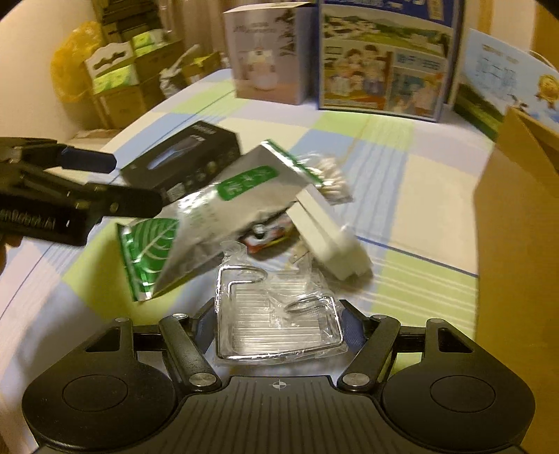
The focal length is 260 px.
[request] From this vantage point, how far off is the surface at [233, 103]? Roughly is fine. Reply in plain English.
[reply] Measured from the camera, the surface at [233, 103] is 43 centimetres away.
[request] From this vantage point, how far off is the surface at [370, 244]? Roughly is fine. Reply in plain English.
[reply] Measured from the camera, the surface at [370, 244] is 22 centimetres away.
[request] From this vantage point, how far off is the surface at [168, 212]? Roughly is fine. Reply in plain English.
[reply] Measured from the camera, the surface at [168, 212] is 20 centimetres away.
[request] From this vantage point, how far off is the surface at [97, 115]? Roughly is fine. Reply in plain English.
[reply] Measured from the camera, the surface at [97, 115] is 107 centimetres away.
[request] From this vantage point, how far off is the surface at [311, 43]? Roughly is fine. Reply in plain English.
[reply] Measured from the camera, the surface at [311, 43] is 34 centimetres away.
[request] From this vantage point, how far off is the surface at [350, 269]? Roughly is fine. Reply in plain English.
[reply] Measured from the camera, the surface at [350, 269] is 19 centimetres away.
